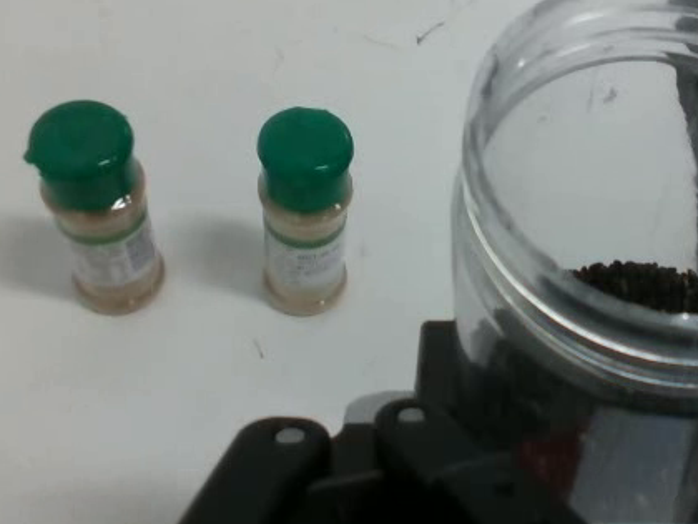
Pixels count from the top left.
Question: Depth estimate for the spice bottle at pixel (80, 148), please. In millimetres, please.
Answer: I'd estimate 363 millimetres.

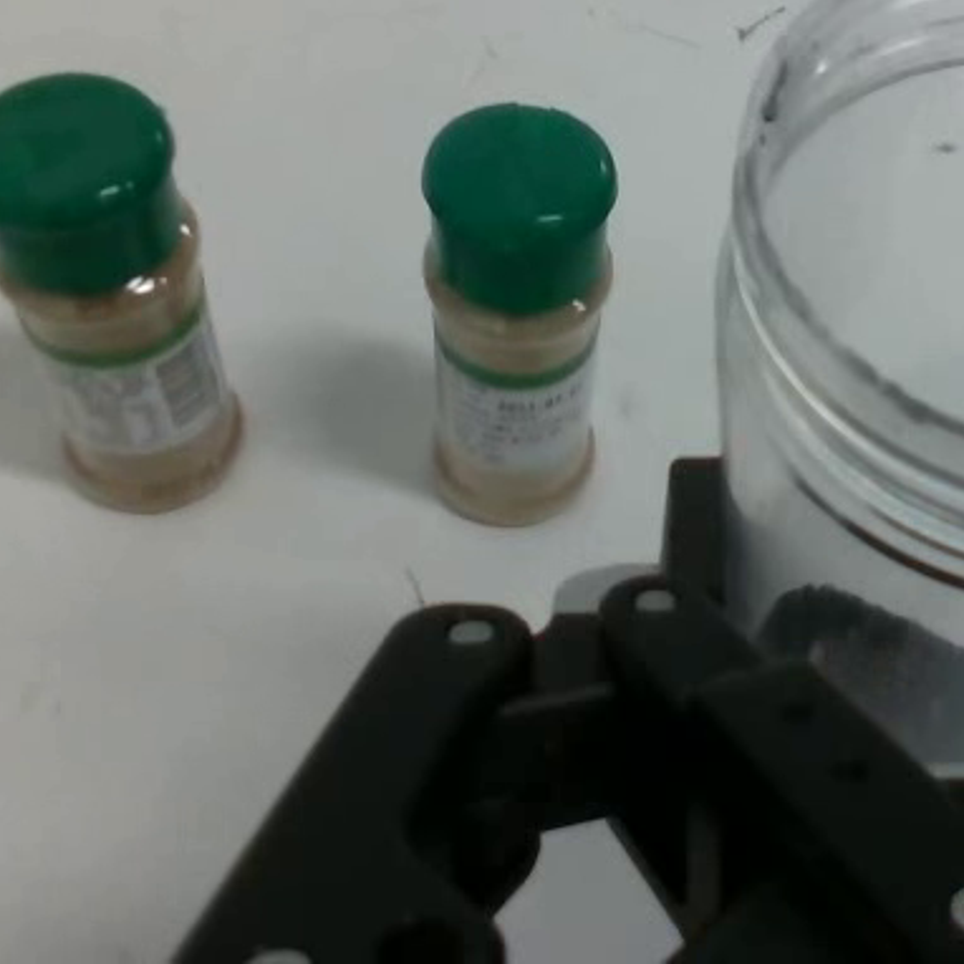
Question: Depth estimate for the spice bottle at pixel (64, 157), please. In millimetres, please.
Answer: I'd estimate 271 millimetres.

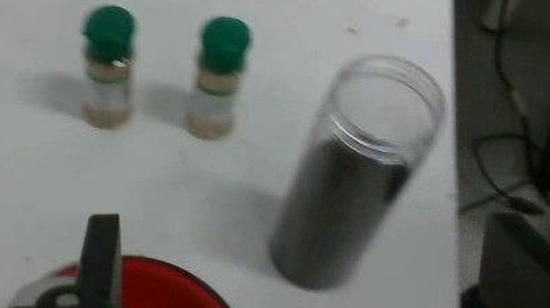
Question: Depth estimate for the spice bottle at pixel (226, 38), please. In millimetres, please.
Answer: I'd estimate 558 millimetres.

